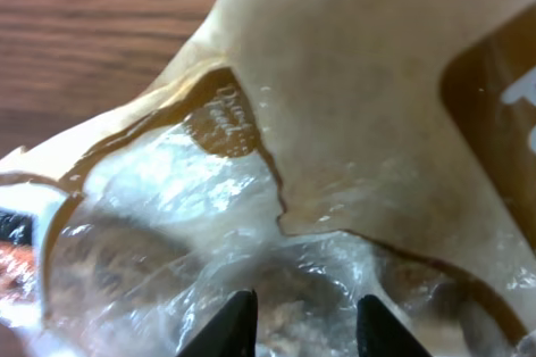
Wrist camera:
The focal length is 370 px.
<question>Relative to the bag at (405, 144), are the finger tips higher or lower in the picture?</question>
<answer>Lower</answer>
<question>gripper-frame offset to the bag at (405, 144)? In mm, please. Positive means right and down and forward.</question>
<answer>(24, -41, 14)</answer>
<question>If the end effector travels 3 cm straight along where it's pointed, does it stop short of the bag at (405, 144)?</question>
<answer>No</answer>
